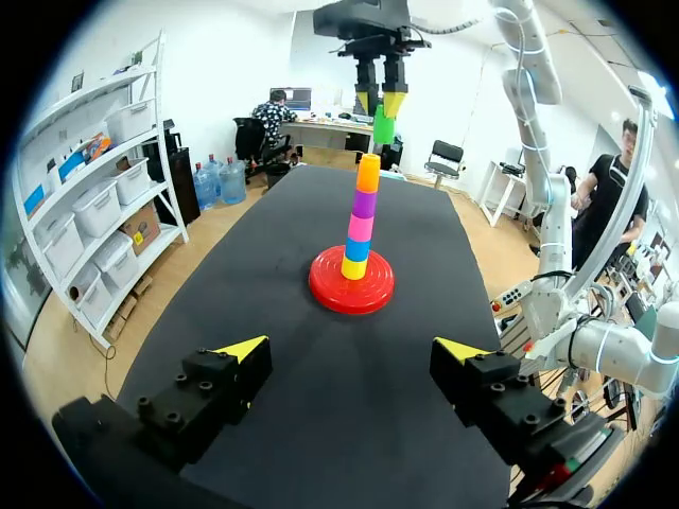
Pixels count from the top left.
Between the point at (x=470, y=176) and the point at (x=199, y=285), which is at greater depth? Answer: My answer is the point at (x=470, y=176).
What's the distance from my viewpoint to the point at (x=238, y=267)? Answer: Estimated at 0.443 meters.
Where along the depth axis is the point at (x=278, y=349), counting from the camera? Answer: 0.325 meters.
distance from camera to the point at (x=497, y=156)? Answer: Somewhere near 2.347 meters.
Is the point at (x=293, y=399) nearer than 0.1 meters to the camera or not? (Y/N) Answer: N.
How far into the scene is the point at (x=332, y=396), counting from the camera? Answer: I'd say 0.281 meters.
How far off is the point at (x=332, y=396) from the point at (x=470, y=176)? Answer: Looks like 3.219 meters.
